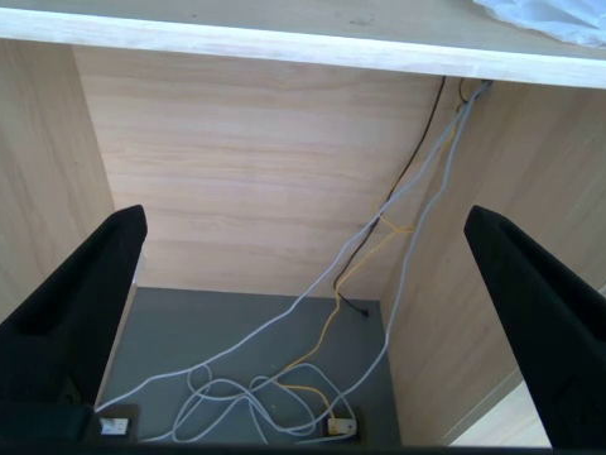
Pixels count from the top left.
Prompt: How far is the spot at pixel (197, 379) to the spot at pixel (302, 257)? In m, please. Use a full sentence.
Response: The 3D distance between the spot at pixel (197, 379) and the spot at pixel (302, 257) comes to 0.409 m.

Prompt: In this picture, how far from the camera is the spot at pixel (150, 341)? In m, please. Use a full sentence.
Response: The spot at pixel (150, 341) lies at roughly 1.101 m from the camera.

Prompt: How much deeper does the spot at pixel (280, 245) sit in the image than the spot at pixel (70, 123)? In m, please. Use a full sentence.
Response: With the spot at pixel (70, 123) set to zero depth, the spot at pixel (280, 245) sits at 0.348 m.

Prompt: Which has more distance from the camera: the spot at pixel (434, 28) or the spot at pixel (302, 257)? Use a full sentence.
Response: Between the spot at pixel (302, 257) and the spot at pixel (434, 28), the one lying at greater depth is the spot at pixel (302, 257).

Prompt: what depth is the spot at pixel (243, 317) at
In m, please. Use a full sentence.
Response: From where the picture was taken, the spot at pixel (243, 317) is about 1.177 m away.

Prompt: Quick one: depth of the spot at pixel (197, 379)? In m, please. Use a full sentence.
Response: Judging by eye, the spot at pixel (197, 379) is 1.055 m from the camera.

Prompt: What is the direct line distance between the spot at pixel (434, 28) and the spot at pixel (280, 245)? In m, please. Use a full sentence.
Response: The vector from the spot at pixel (434, 28) to the spot at pixel (280, 245) has a length of 0.844 m.

